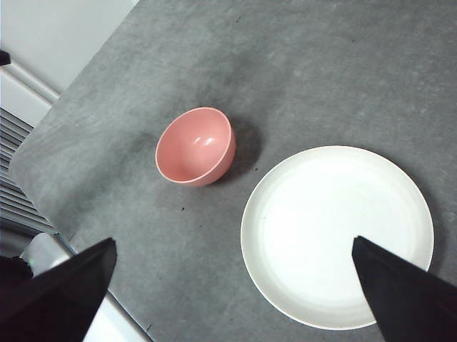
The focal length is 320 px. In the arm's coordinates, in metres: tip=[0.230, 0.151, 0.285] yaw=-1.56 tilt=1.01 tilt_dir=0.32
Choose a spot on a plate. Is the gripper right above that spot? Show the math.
Plate: at (337, 236)
Spot straight below the gripper: (344, 325)
Offset right in the image ~ 0.007 m (measured in the arm's xy plane; from this camera angle, the point appears left of the landing spot)
Offset up in the image ~ 0.091 m
Image right, in the arm's axes = (cos(yaw), sin(yaw)) = (cos(-1.56), sin(-1.56)) = (0.011, -1.000)
Image up, in the arm's axes = (-sin(yaw), cos(yaw)) = (1.000, 0.011)
Move = offset right * image right + offset up * image up = 0.007 * (0.011, -1.000) + 0.091 * (1.000, 0.011) = (0.091, -0.006) m
Goal = tip + move = (0.230, 0.151) + (0.091, -0.006) = (0.321, 0.145) m
Length of the move = sqrt(0.091**2 + (-0.006)**2) = 0.091 m
Lined up (within 0.02 m)? 0.091 >= 0.02, so no
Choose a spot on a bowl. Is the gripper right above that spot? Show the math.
Bowl: at (196, 146)
Spot straight below the gripper: (344, 325)
Offset right in the image ~ -0.172 m
Offset up in the image ~ 0.256 m
Image right, in the arm's axes = (cos(yaw), sin(yaw)) = (cos(-1.56), sin(-1.56)) = (0.011, -1.000)
Image up, in the arm's axes = (-sin(yaw), cos(yaw)) = (1.000, 0.011)
Move = offset right * image right + offset up * image up = -0.172 * (0.011, -1.000) + 0.256 * (1.000, 0.011) = (0.254, 0.175) m
Goal = tip + move = (0.230, 0.151) + (0.254, 0.175) = (0.484, 0.326) m
Length of the move = sqrt(0.254**2 + 0.175**2) = 0.308 m
Lined up (within 0.02 m)? 0.308 >= 0.02, so no
